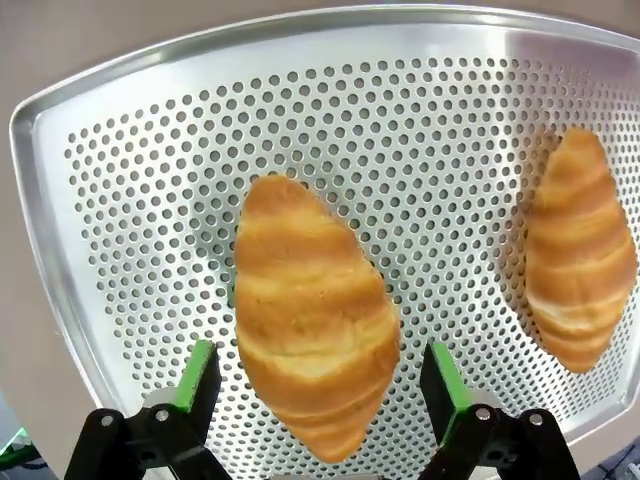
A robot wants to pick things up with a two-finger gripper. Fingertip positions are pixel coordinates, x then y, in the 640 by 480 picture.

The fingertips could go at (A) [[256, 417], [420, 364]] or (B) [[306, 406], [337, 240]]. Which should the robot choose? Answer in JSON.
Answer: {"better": "A", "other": "too_narrow"}

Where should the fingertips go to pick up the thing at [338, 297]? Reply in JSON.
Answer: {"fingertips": [[232, 369], [413, 291]]}

